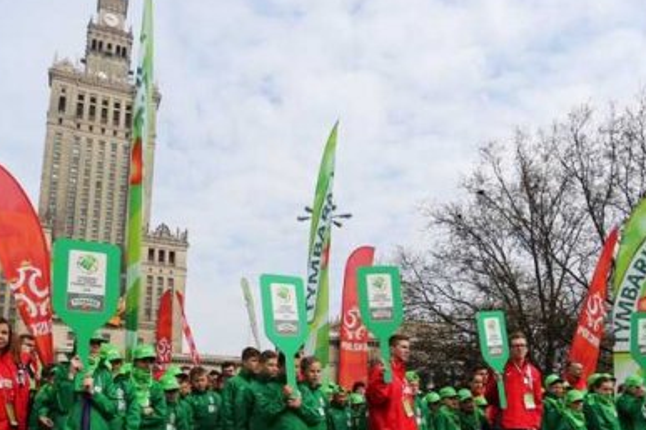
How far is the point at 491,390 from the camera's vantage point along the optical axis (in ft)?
29.8

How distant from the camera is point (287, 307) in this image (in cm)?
705

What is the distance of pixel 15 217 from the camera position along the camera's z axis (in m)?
8.76

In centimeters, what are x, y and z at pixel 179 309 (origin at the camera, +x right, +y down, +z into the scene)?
(-434, 287, 2210)

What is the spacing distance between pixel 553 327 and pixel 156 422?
753 inches

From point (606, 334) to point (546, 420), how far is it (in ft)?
56.9

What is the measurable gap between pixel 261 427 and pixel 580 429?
437cm

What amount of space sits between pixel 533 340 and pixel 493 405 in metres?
16.0

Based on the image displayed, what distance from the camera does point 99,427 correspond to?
6.20 meters

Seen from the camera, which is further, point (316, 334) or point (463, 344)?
point (463, 344)

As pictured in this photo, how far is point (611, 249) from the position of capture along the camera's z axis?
1428 centimetres

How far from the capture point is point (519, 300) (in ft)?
79.8

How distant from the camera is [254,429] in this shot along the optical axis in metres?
7.28

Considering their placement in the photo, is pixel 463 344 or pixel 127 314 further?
pixel 463 344

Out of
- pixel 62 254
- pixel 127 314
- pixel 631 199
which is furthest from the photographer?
pixel 631 199

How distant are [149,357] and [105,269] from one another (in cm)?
154

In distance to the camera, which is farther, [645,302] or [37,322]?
[645,302]

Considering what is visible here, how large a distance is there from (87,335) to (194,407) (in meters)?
3.60

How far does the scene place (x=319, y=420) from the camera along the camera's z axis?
22.8 ft

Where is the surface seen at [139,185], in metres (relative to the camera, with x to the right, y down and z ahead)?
(-2.27, -0.36, 9.12)

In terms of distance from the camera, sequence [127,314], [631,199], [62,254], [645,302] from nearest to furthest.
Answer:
[62,254]
[127,314]
[645,302]
[631,199]

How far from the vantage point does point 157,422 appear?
7.22 meters

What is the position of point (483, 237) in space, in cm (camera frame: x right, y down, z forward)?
(590, 84, 2636)
